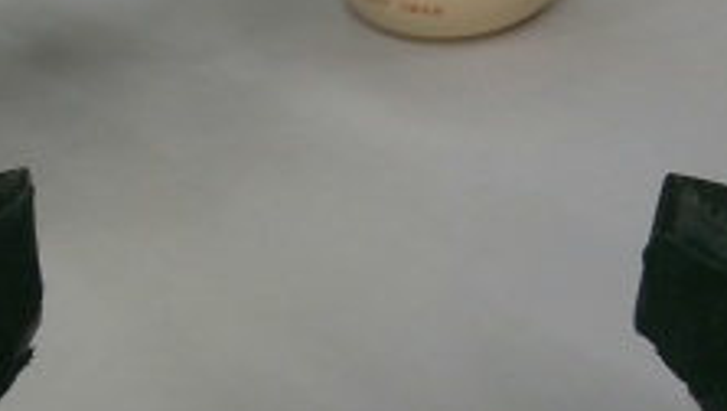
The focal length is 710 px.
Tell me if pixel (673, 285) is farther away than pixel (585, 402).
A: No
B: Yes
A
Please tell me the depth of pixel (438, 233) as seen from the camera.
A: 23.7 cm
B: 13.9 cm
A
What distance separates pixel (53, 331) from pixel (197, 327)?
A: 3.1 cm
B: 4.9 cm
B
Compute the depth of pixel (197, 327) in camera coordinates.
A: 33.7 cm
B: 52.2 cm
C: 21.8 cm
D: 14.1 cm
C
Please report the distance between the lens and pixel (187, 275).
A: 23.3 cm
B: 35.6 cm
A
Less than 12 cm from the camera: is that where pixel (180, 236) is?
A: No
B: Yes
A
